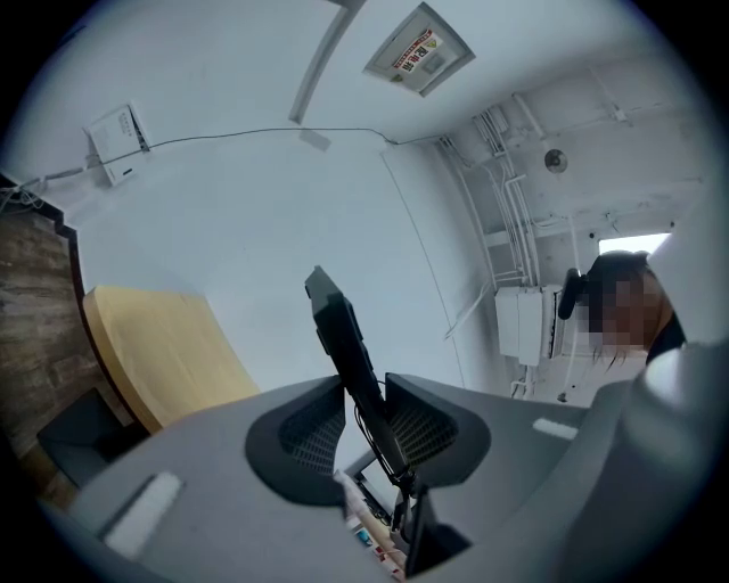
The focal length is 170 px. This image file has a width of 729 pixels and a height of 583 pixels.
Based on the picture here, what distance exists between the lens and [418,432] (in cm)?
7.1

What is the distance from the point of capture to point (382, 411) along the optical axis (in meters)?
0.10

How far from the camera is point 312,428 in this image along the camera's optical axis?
6.9 centimetres

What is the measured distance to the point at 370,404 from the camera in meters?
0.09

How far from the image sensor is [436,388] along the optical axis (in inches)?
2.96

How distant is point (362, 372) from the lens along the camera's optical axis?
0.09 meters

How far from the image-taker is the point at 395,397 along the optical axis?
0.293ft

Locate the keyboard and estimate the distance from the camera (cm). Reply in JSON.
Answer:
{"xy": [338, 325], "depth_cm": 8.1}

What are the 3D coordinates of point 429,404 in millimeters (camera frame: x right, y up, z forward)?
(28, -49, 63)

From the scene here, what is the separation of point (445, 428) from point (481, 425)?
0.01 meters

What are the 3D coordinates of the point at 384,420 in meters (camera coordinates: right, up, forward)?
(0.012, -0.086, 0.097)

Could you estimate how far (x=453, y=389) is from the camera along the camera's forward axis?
7.1 cm
